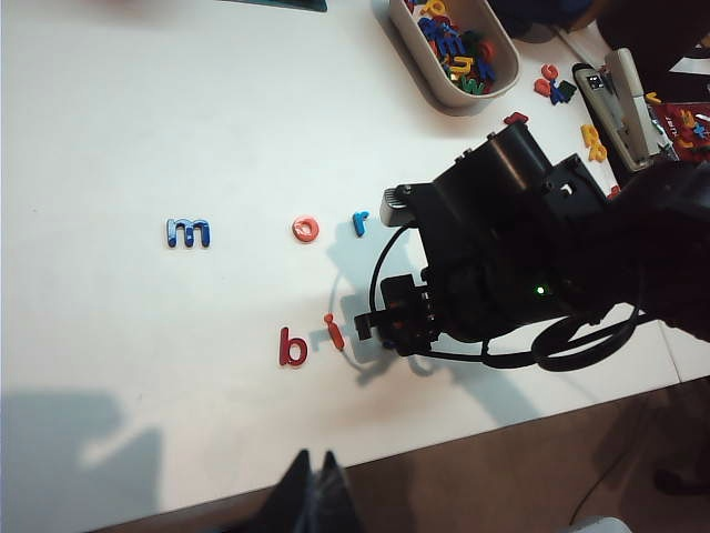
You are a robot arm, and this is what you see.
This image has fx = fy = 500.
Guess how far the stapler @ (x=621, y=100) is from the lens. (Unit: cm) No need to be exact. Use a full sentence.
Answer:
Seen from the camera, the stapler @ (x=621, y=100) lies at a depth of 67 centimeters.
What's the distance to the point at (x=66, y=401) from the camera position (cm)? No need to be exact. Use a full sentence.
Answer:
Along the camera's viewing axis, the point at (x=66, y=401) is 36 centimeters out.
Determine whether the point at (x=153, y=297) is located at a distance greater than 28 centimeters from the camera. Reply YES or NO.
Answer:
YES.
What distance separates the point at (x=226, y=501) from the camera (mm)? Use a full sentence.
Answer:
From the viewpoint of this photo, the point at (x=226, y=501) is 377 millimeters away.
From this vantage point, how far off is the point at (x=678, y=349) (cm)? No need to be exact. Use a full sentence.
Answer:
The depth of the point at (x=678, y=349) is 60 centimeters.
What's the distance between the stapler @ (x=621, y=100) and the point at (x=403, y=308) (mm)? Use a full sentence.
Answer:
The distance of the stapler @ (x=621, y=100) from the point at (x=403, y=308) is about 511 millimeters.
